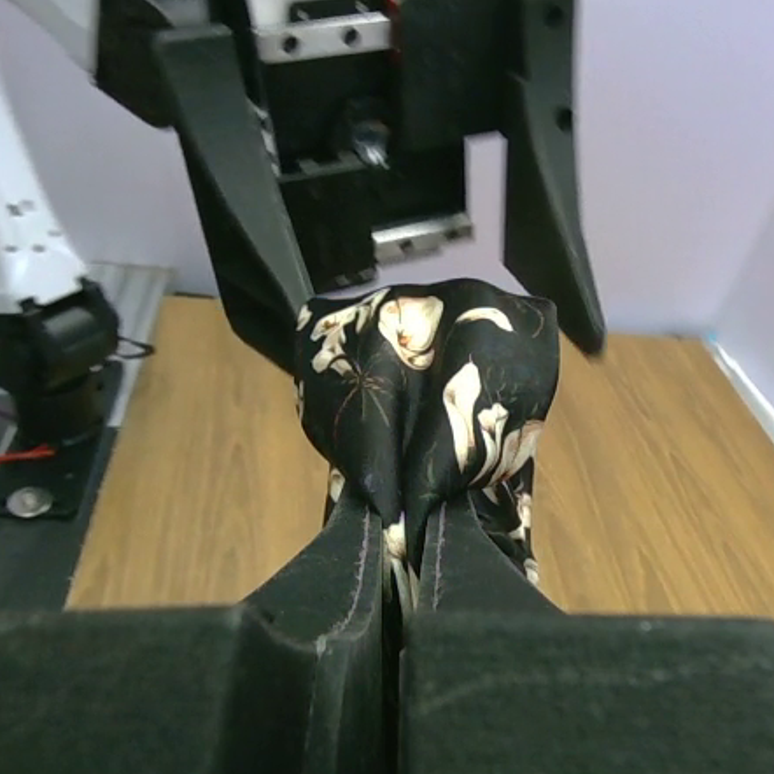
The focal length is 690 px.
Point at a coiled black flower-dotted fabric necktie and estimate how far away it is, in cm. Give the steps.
Position in the image: (426, 382)
Edges: (299, 417), (540, 434)
Apparent span = √((540 − 299)² + (434 − 417)²) = 242 px
True span ≈ 4.7 cm
Distance from the camera = focal length × true span ÷ apparent span = 690 × 4.7 ÷ 242 = 13.4 cm
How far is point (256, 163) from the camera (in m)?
0.204
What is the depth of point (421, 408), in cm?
12.2
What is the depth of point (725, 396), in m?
0.854
